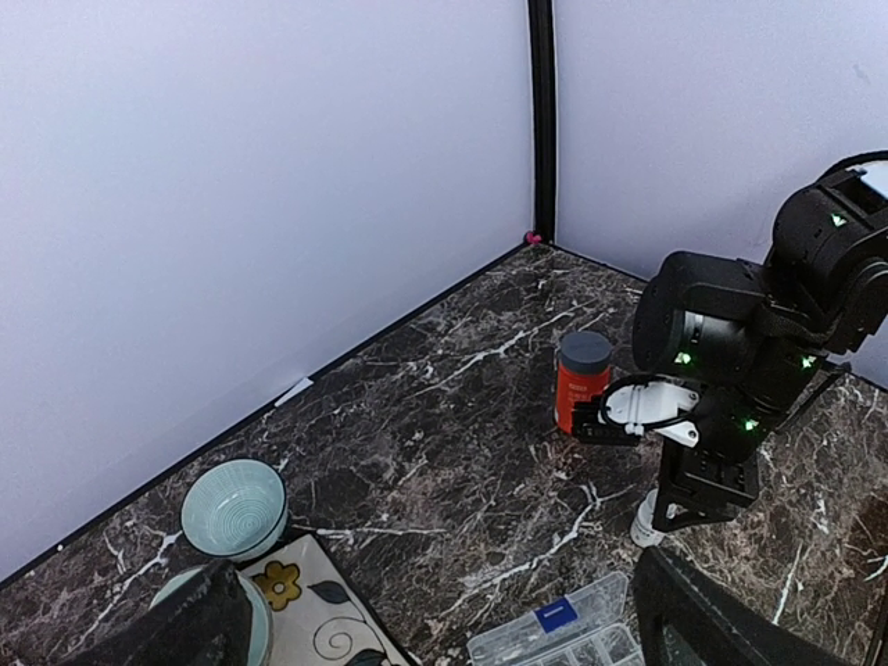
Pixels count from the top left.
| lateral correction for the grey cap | right 142 mm |
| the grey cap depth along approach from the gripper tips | 338 mm |
